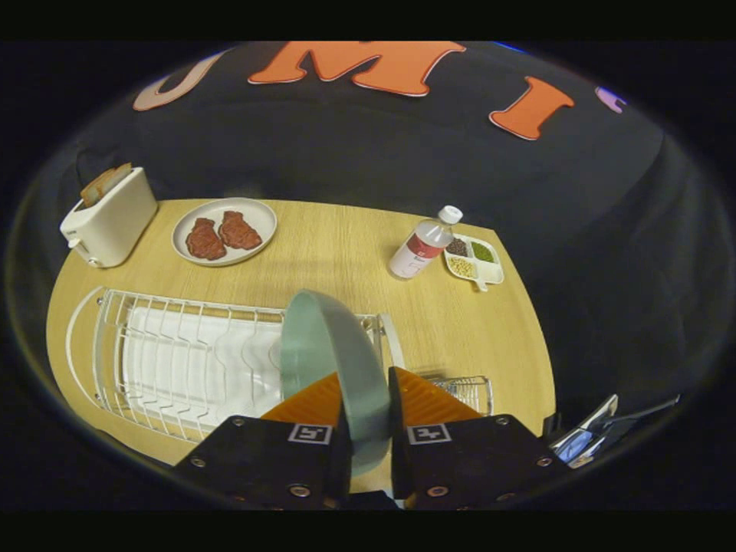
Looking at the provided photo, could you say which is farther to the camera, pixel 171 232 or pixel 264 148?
pixel 264 148

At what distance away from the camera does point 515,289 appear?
0.52 meters

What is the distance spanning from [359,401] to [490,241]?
62.8 centimetres

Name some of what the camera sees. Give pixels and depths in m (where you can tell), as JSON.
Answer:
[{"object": "white toaster", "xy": [110, 219]}, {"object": "wooden table", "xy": [327, 245], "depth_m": 0.450}, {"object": "small wire basket", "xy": [469, 389]}, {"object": "white wire dish rack", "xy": [175, 359]}, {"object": "water bottle", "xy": [422, 244]}, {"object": "pale green plate", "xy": [327, 345]}]

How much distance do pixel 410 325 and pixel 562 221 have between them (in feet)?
2.35

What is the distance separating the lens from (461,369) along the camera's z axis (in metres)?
0.39

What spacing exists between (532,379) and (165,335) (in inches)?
27.20

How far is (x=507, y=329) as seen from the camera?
0.46m

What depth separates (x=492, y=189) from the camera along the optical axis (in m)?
0.58

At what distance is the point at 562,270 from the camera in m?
0.71

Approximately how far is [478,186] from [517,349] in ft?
1.51

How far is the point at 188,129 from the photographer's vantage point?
13.15 inches

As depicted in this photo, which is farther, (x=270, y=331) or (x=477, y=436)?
(x=270, y=331)

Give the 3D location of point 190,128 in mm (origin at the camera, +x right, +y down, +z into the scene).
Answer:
(-372, -366, 334)

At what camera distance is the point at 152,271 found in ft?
1.04

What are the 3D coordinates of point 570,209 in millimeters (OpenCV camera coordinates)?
(676, -265, 610)

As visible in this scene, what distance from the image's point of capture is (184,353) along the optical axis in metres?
0.27
